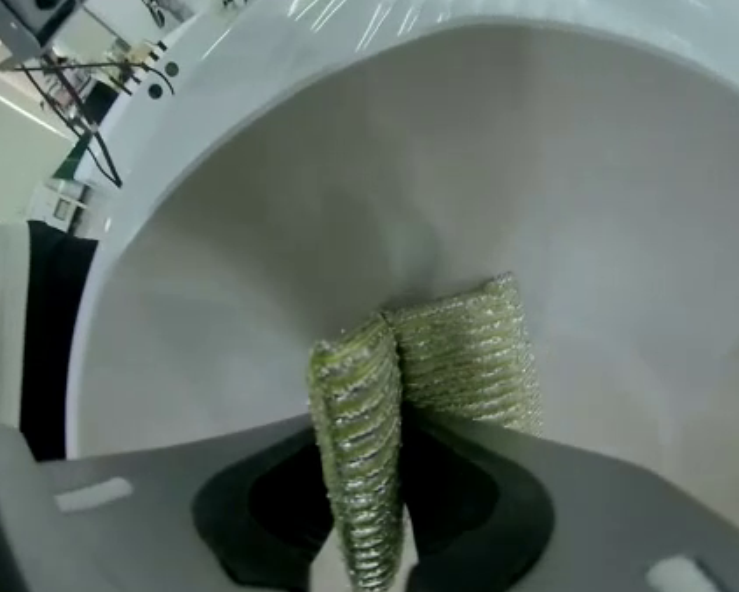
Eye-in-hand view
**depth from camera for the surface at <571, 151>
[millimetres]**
Roughly 99 mm

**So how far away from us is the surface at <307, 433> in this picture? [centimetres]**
Roughly 8.4 cm

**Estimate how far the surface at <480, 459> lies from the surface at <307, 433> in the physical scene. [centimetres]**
Roughly 5.5 cm

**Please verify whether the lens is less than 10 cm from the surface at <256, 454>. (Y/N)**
Y

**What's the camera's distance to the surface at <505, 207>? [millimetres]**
Roughly 111 mm

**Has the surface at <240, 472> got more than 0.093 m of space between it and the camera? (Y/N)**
N

